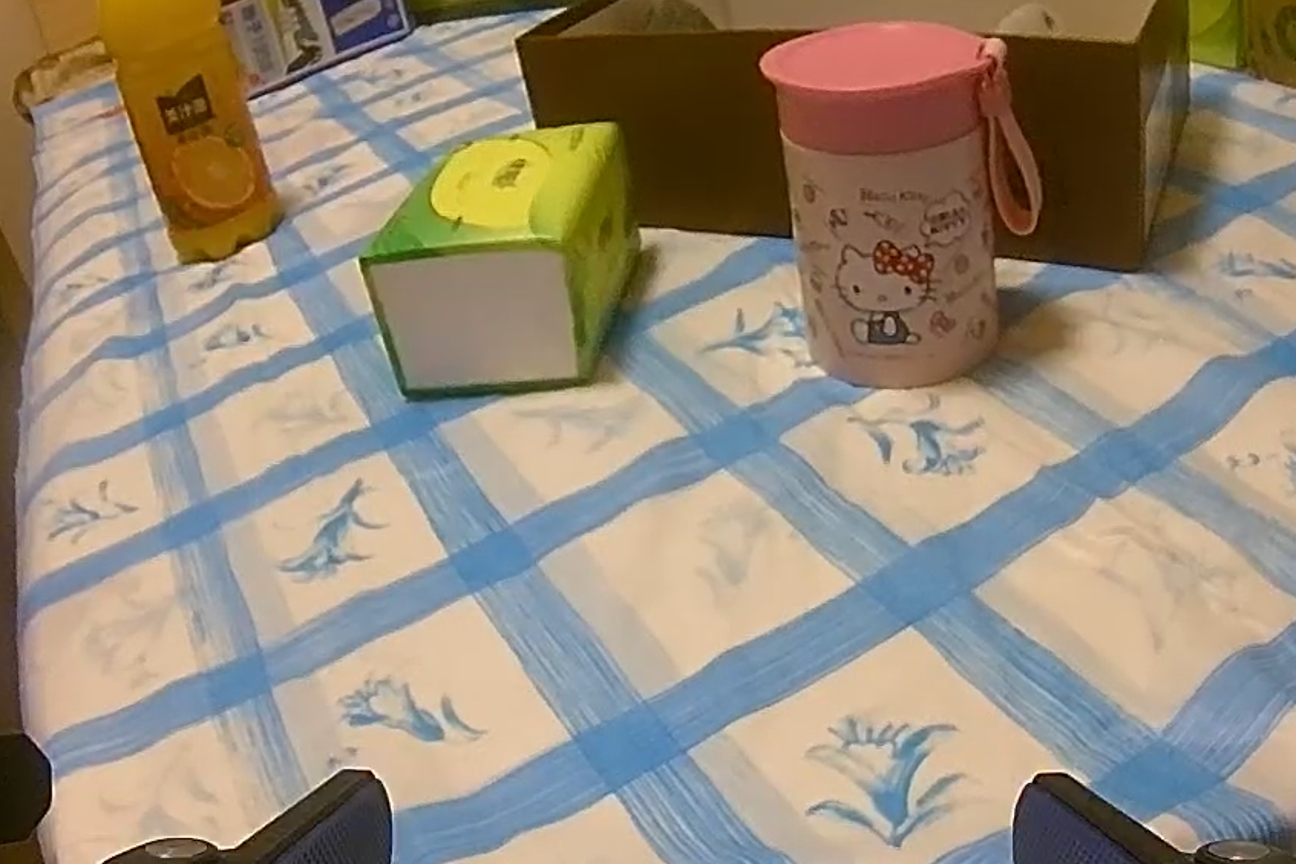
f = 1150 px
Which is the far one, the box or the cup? the box
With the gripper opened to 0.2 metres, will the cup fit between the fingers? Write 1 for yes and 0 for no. 1
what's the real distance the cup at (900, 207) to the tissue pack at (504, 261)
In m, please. 0.172 metres
